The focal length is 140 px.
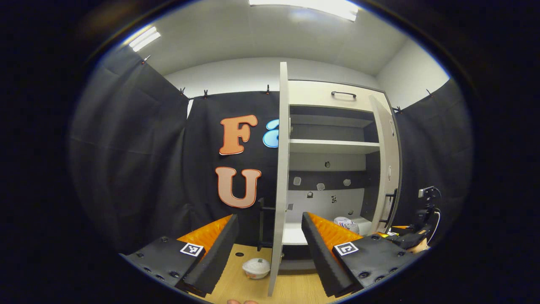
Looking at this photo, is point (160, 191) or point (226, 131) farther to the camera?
point (226, 131)

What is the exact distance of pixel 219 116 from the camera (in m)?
1.007

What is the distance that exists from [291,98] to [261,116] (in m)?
0.497

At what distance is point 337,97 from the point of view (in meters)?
0.487

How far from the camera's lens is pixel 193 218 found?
770 millimetres

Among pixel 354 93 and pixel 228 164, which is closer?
pixel 354 93

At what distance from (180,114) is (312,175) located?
112.3 centimetres

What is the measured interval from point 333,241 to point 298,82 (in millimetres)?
638

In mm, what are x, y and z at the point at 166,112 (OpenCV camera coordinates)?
(-771, -355, 743)

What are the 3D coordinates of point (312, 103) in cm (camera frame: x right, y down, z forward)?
(17.6, -23.3, 49.5)

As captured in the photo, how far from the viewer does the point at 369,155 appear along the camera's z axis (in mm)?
685

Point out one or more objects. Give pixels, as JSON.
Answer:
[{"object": "white shoe", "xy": [348, 223]}, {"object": "wooden floor", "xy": [295, 289]}, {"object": "small white bowl", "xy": [256, 268]}, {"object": "shoe cabinet", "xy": [333, 146]}]

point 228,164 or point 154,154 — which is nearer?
point 154,154

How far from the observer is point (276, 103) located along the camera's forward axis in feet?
3.331

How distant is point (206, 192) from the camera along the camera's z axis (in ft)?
2.915

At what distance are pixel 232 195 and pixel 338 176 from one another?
0.720m

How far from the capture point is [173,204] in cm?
67.1

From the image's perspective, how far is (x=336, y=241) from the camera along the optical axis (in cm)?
7.2
